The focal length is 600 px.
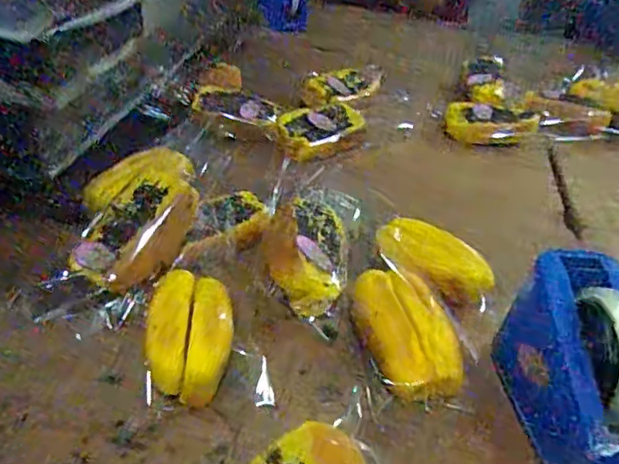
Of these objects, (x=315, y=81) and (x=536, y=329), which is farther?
(x=315, y=81)

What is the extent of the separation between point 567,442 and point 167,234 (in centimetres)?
34.9

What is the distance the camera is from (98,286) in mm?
483

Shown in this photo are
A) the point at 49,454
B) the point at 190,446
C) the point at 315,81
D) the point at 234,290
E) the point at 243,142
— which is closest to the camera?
the point at 49,454

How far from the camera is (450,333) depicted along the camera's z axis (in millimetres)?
478

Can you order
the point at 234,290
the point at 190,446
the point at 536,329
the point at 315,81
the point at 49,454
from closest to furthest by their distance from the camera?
1. the point at 49,454
2. the point at 190,446
3. the point at 536,329
4. the point at 234,290
5. the point at 315,81

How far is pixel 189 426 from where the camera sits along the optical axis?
1.377 feet

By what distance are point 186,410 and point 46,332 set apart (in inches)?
4.70

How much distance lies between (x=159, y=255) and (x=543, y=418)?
0.327m

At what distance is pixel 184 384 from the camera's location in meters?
0.431

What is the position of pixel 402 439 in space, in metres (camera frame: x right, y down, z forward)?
(0.067, 0.151, 0.437)

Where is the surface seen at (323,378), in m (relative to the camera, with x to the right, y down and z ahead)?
(0.011, 0.118, 0.480)

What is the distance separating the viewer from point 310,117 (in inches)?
30.15

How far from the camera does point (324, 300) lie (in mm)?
509

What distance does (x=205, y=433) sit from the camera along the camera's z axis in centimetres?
42.1

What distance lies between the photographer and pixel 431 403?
1.459 feet

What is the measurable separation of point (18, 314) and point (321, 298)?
236mm

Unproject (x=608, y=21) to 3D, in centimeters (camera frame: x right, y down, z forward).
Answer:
(53.0, -37.5, 108.8)

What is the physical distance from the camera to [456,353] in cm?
46.5

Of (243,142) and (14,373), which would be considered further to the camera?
(243,142)

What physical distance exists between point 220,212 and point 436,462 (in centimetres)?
28.9

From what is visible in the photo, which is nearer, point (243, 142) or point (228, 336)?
point (228, 336)

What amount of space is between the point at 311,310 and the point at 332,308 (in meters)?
0.022
